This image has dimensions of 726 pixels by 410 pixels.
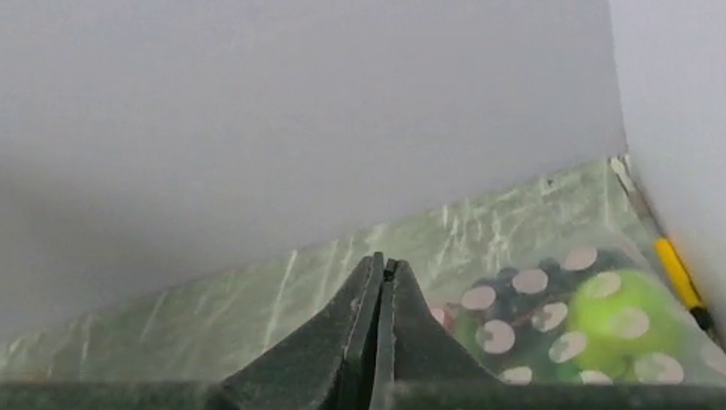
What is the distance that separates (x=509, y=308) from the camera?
1.499ft

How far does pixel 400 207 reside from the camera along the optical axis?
0.659m

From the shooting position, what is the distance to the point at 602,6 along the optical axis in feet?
1.692

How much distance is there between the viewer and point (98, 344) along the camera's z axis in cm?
69.6

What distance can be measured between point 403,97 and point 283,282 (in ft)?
0.743

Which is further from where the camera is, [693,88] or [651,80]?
[651,80]

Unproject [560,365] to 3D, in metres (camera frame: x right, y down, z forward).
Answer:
(0.121, 0.098, 0.393)

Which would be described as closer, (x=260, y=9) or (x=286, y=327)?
(x=260, y=9)

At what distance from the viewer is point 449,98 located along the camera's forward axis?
0.571m

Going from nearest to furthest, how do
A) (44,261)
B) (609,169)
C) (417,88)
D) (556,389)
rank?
(556,389) < (417,88) < (609,169) < (44,261)

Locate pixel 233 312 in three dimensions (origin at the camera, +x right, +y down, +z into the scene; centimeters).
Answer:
(-12.6, 10.6, 65.8)

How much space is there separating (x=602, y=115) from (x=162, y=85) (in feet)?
1.277

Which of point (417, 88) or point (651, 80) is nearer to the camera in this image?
point (651, 80)

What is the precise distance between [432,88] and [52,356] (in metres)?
0.487

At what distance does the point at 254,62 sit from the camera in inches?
20.96

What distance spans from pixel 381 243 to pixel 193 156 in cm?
19.5

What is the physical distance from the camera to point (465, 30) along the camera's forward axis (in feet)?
1.723

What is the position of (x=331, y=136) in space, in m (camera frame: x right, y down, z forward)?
(-0.027, -0.062, 0.592)

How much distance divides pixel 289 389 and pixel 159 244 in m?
0.628

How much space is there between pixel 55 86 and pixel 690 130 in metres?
0.476

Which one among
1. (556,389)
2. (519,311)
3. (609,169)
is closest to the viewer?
(556,389)

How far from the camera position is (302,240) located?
2.240ft

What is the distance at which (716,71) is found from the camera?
343 millimetres
